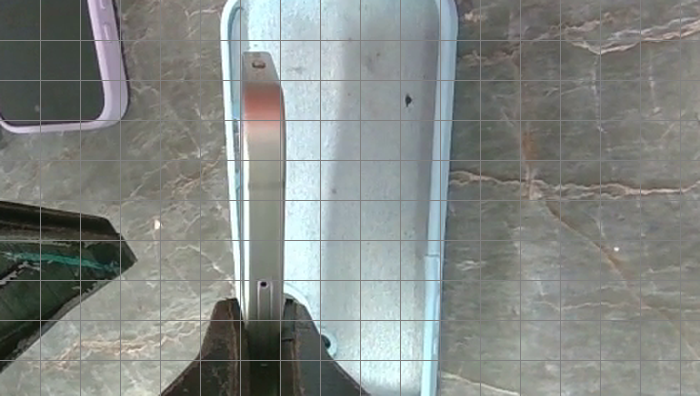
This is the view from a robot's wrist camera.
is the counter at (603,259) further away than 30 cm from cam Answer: No
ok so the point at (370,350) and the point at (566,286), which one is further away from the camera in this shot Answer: The point at (370,350)
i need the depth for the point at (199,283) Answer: Approx. 25.4 cm
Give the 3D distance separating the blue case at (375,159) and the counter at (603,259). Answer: Approx. 7.5 cm
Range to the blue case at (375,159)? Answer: Approx. 20.7 cm
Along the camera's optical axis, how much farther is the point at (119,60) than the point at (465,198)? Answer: Approx. 3.8 cm
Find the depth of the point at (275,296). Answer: Approx. 11.4 cm
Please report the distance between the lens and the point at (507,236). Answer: Approx. 19.7 cm
